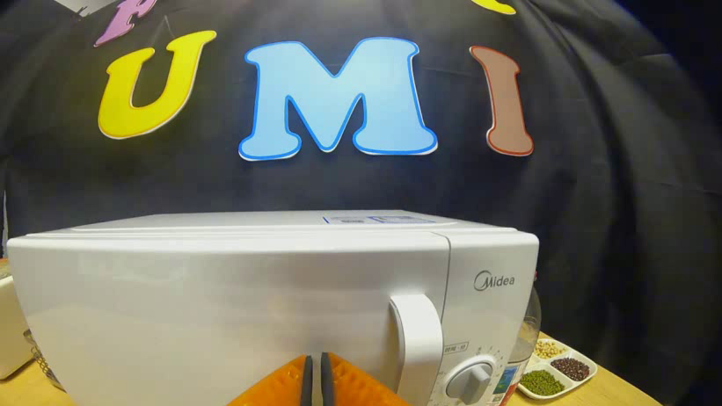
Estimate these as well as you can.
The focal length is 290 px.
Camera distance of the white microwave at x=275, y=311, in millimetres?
It's 125 millimetres away.
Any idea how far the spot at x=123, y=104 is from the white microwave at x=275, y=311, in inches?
The distance is about 25.9 inches.
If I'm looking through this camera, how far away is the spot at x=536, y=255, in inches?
Roughly 6.1 inches.
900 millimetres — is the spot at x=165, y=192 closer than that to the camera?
Yes
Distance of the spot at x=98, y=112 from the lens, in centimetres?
It's roughly 43.3 centimetres from the lens.
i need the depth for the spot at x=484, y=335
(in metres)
That's 0.149 metres.
